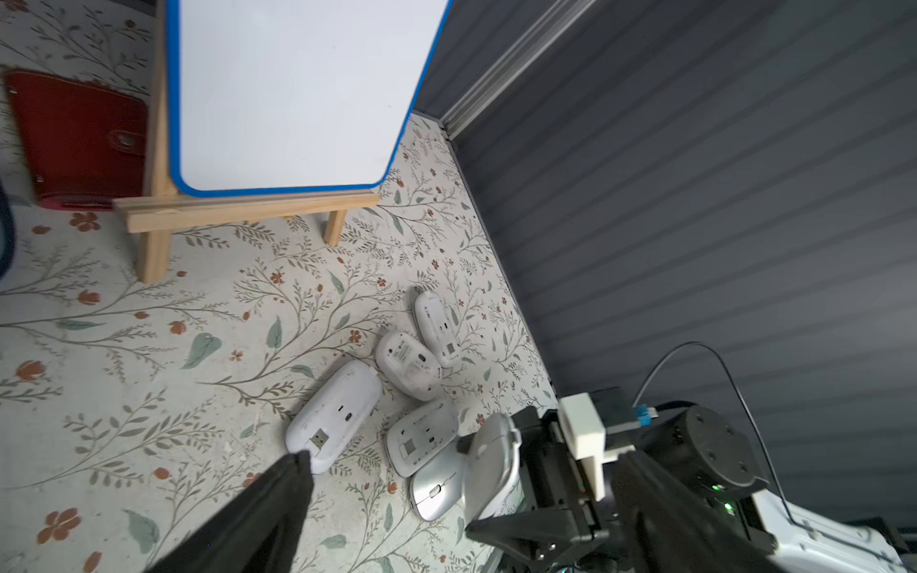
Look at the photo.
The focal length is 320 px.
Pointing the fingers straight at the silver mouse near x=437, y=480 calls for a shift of 2.4 centimeters left and 27.7 centimeters down.
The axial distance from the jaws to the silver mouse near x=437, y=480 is 18.0 centimeters.
